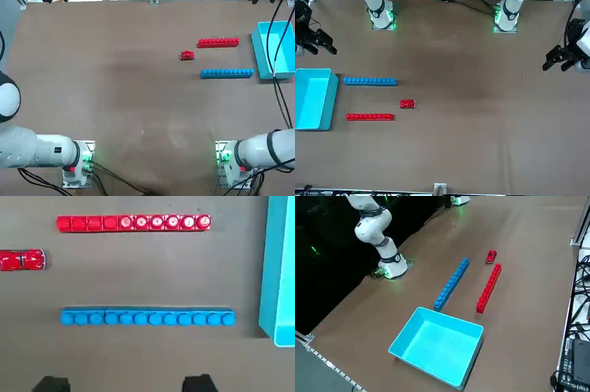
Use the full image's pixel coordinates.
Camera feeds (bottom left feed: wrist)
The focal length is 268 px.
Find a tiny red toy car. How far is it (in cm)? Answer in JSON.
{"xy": [19, 261], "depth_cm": 56.2}
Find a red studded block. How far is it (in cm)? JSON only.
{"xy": [133, 223], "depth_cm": 52.8}
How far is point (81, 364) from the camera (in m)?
0.649
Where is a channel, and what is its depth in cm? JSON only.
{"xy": [142, 267], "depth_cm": 59.6}
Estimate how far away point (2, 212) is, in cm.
57.2
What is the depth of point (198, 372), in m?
0.651
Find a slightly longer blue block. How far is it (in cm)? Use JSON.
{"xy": [148, 318], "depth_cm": 57.1}
